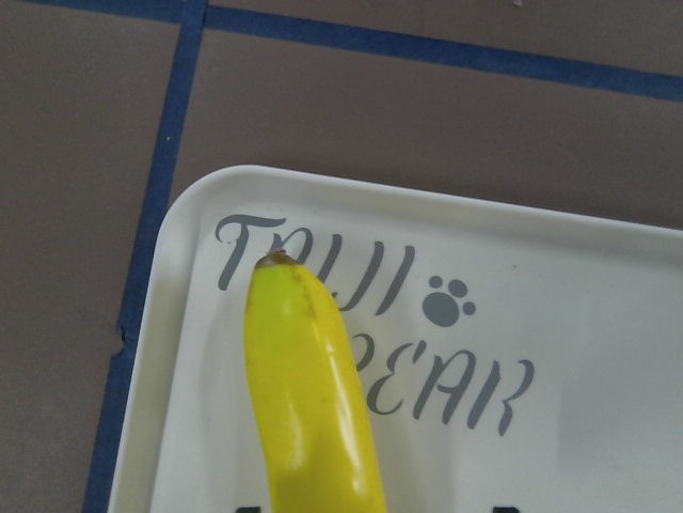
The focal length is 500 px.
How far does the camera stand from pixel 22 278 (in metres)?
0.20

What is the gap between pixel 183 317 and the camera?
0.19 m

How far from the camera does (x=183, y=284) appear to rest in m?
0.19

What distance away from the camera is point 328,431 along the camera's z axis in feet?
0.51

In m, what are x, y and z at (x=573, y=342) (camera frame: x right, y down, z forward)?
(0.086, 0.031, 0.185)

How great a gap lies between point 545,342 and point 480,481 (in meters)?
0.06

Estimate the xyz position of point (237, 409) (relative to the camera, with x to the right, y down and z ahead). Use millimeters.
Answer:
(-40, 58, 191)

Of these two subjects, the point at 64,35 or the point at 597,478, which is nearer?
the point at 597,478

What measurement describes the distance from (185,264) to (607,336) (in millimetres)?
162

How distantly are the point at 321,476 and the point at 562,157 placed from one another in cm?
14.5

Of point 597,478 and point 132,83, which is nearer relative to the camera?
point 597,478

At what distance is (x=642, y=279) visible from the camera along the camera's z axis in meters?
0.18

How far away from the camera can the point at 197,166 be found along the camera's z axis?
0.20m

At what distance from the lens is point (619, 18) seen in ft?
0.63

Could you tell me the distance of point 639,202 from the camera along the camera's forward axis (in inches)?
7.39

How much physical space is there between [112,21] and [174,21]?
0.03m

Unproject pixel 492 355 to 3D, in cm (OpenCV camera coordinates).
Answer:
(5.6, 3.6, 18.6)

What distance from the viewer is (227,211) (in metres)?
0.19

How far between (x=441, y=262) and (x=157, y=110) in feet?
0.42

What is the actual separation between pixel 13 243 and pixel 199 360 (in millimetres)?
92
